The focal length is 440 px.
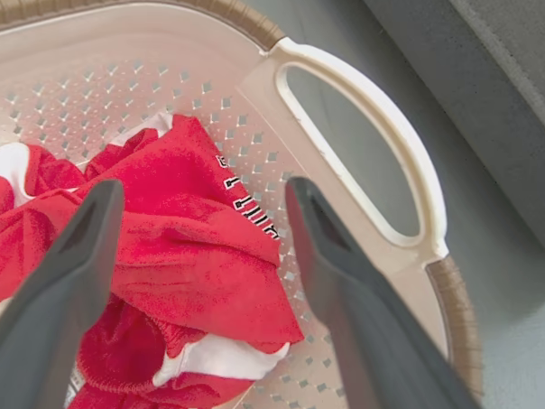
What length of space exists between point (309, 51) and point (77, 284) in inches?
5.57

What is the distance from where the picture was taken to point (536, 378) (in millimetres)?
398

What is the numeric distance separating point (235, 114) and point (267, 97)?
0.026 meters

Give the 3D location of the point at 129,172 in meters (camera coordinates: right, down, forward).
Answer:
(-0.074, -0.016, 0.221)

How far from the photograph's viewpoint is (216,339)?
243 mm

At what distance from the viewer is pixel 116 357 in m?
0.244

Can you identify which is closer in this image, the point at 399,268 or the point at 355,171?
the point at 399,268

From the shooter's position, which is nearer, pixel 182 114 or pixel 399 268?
pixel 399 268

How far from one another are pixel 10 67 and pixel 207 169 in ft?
0.347

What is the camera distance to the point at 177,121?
0.799ft

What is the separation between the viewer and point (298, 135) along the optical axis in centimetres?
21.1

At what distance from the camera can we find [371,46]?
0.438m

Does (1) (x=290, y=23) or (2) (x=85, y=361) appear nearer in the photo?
(2) (x=85, y=361)

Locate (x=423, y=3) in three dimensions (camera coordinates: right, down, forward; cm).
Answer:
(11.6, -15.4, 33.7)

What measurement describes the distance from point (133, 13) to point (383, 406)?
175mm

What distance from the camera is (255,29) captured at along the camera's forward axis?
0.188 metres

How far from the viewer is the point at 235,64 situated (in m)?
0.204

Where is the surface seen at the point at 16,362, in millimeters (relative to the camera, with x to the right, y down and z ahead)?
(-37, 23, 62)

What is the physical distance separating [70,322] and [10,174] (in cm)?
17.3

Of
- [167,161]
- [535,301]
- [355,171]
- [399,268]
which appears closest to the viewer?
[399,268]

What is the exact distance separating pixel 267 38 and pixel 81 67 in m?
0.088

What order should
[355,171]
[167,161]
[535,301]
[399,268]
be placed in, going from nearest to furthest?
[399,268] < [167,161] < [355,171] < [535,301]

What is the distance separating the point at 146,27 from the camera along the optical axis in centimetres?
18.7
